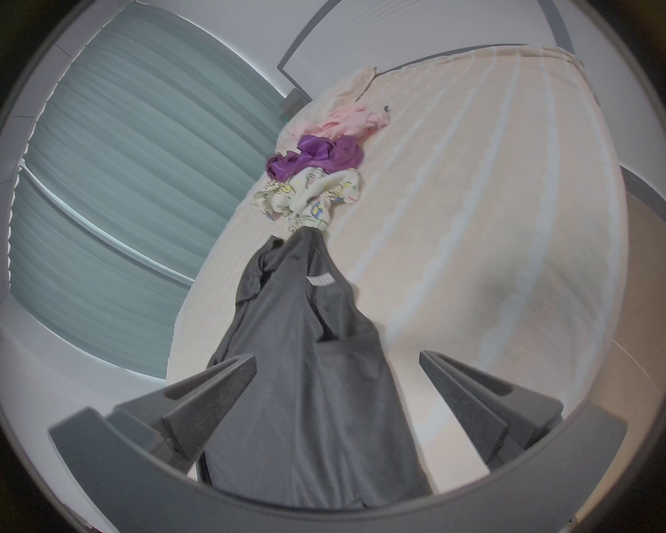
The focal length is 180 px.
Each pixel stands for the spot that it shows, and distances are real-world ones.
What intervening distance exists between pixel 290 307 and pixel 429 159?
0.290 meters

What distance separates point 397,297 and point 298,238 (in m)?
0.170

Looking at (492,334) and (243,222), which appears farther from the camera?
(243,222)

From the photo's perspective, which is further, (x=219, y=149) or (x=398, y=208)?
(x=219, y=149)

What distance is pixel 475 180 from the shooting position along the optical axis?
0.155 m

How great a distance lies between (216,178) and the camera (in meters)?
1.194

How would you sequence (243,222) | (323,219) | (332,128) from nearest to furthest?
(323,219), (332,128), (243,222)

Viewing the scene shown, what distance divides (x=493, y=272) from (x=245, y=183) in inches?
65.03

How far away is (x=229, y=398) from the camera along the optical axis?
6.2 cm

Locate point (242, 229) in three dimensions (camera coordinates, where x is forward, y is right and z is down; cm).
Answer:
(68.4, -36.9, -15.2)

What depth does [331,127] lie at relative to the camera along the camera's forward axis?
0.339 m

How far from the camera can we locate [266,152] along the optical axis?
1330 mm

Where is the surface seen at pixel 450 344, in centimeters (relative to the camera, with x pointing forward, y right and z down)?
(11.7, 9.1, 6.0)

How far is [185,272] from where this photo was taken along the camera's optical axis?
133.3 cm

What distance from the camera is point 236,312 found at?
340 mm

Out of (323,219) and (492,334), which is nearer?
(492,334)

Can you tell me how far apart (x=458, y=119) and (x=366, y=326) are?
13.63 inches

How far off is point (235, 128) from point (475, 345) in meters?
1.766

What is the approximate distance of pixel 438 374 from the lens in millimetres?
68

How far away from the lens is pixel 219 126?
40.68 inches

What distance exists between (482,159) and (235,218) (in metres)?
1.089

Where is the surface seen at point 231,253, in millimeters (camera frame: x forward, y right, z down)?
(634, -386, -52)

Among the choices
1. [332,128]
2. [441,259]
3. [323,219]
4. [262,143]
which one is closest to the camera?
[441,259]
